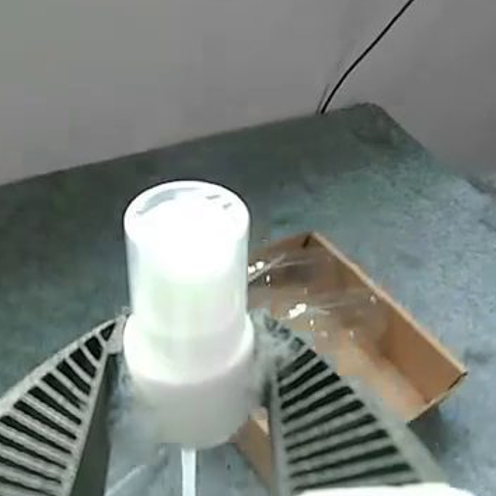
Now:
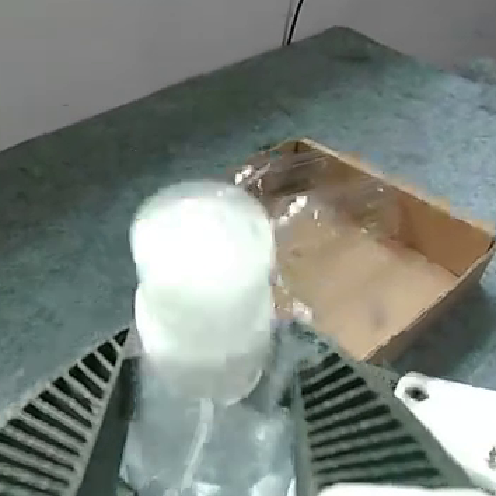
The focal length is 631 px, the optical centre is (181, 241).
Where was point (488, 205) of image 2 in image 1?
[465, 324]
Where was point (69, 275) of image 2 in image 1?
[77, 322]
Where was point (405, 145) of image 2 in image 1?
[404, 246]
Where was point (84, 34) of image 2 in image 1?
[132, 83]
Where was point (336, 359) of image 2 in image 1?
on the gripper
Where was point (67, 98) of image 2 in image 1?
[104, 136]
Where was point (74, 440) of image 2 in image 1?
on the gripper
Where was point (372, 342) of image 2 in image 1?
hidden
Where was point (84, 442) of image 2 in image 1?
on the gripper
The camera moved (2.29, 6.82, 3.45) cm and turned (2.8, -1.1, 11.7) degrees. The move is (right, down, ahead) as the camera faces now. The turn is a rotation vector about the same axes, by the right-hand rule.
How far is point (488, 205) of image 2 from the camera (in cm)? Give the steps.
Match in image 1: (465, 324)
Lens distortion: small
Without the rotation = (465, 324) rotated by (-2.8, 1.1, -11.7) degrees = (496, 295)
Parallax in y = 295 - 205 = 90 px
Pixels from centre = 295 - 241 = 54 px
Depth = (focal length * move down - pixels from centre * move ahead) / parallax = (631 * 6.82 - 54 * 3.45) / 90 = (4303.42 - 186.3) / 90 = 4117.12 / 90 = 45.7 cm
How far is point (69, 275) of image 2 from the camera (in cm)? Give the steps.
Match in image 1: (77, 322)
Lens distortion: small
Without the rotation = (77, 322) rotated by (-2.8, 1.1, -11.7) degrees = (110, 371)
Parallax in y = 371 - 275 = 96 px
Pixels from centre = 371 - 241 = 130 px
Depth = (focal length * move down - pixels from centre * move ahead) / parallax = (631 * 6.82 - 130 * 3.45) / 96 = (4303.42 - 448.5) / 96 = 3854.92 / 96 = 40.2 cm
